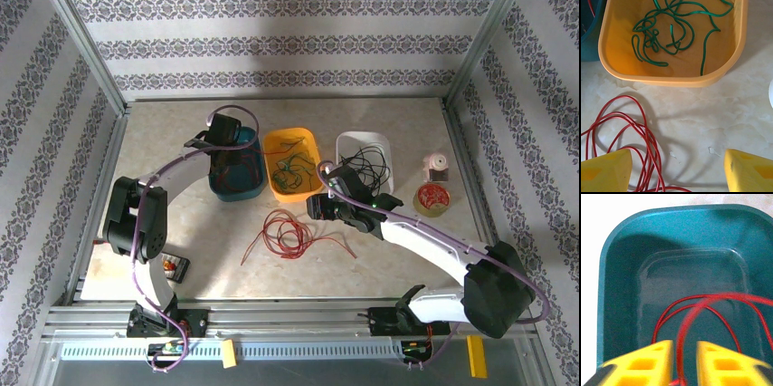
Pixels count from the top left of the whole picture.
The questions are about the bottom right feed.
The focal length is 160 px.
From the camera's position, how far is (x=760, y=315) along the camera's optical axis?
0.541 feet

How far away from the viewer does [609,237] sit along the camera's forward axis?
0.445ft

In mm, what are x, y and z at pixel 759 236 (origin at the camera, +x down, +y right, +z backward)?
(-53, 82, -152)

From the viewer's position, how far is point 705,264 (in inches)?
7.62

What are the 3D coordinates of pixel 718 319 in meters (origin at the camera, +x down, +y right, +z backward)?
(0.034, 0.049, -0.181)

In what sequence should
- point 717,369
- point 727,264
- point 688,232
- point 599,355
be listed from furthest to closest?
1. point 727,264
2. point 688,232
3. point 599,355
4. point 717,369

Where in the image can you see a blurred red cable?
[718, 298]

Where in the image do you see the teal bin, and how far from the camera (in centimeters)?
(610, 242), 13.4 centimeters

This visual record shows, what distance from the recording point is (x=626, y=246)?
15.4 cm

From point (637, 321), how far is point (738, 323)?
11.4 centimetres

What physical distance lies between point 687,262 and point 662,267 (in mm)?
32

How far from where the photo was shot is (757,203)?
0.708ft

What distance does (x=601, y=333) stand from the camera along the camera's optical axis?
0.12 meters

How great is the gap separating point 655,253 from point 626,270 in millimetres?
44

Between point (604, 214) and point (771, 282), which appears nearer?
point (771, 282)

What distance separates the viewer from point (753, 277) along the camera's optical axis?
181 millimetres

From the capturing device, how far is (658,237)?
16.8 cm

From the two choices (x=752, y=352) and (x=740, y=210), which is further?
(x=752, y=352)

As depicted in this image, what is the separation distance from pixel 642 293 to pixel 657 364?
0.420 feet
